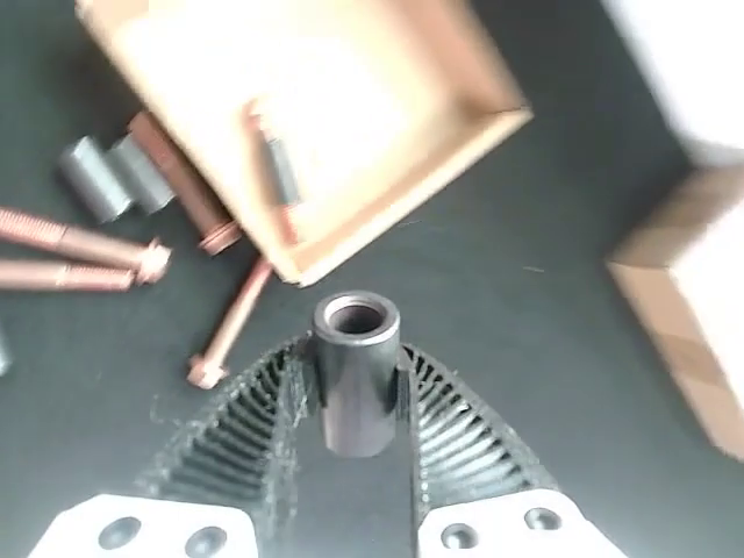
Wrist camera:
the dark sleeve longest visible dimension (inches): 1.7
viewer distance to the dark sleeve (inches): 4.5
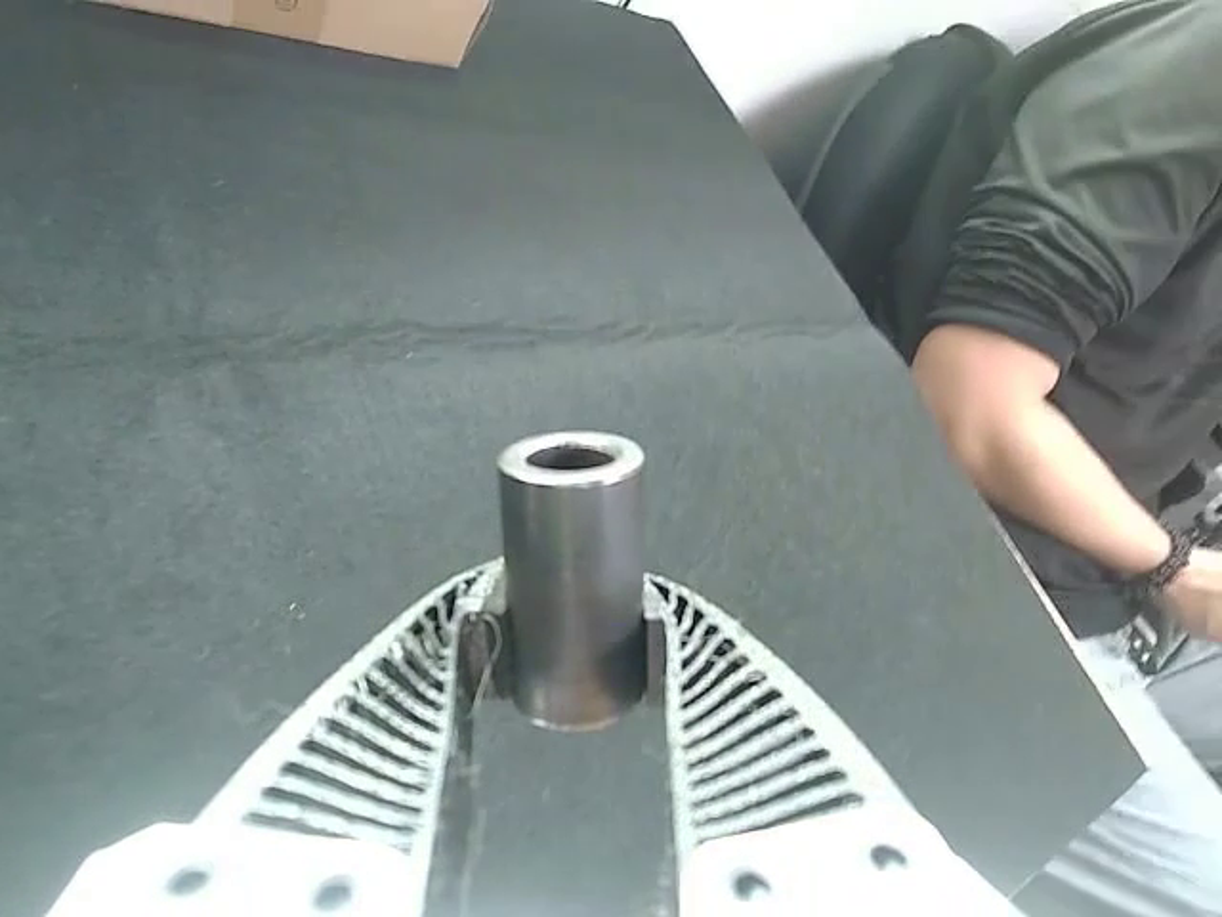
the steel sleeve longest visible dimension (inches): 1.7
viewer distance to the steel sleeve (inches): 4.6
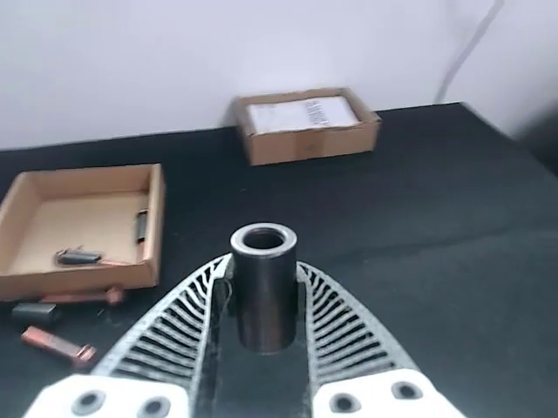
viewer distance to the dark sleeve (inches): 4.7
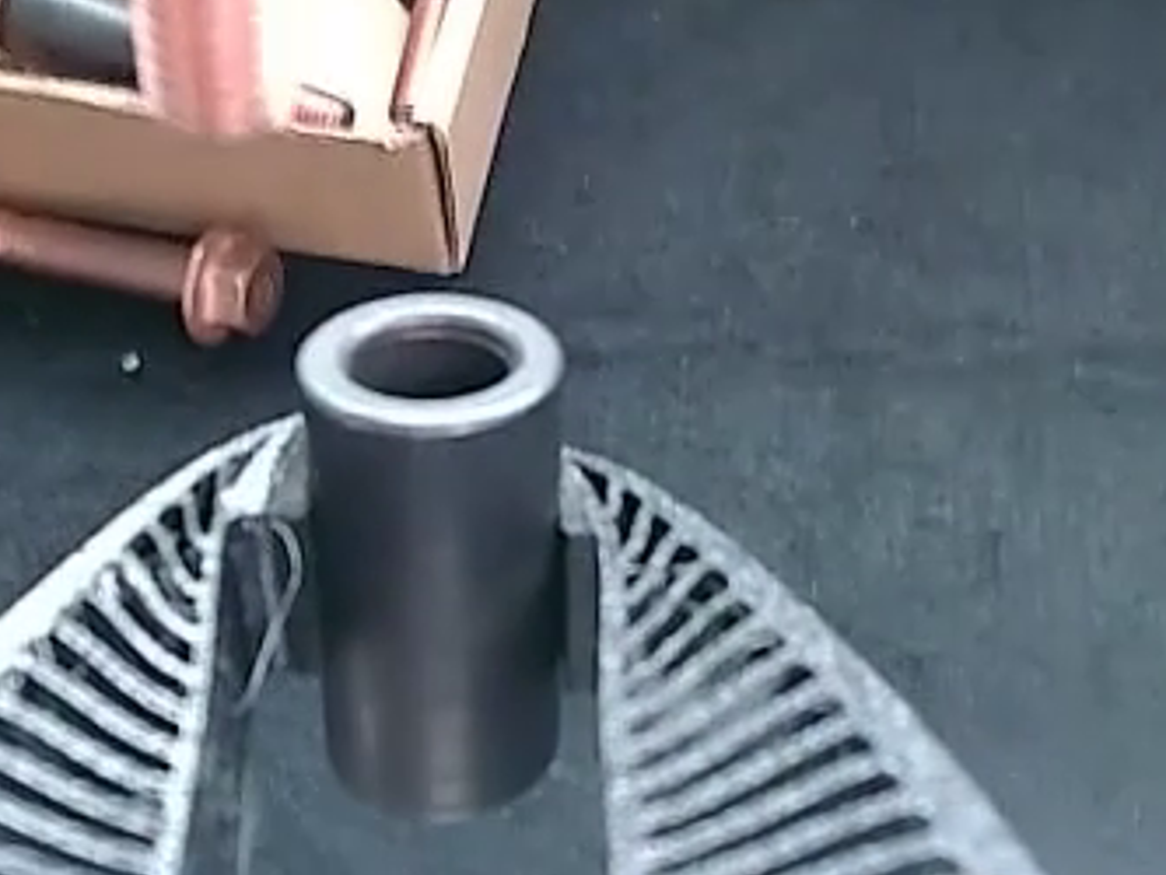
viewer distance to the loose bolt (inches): 10.5
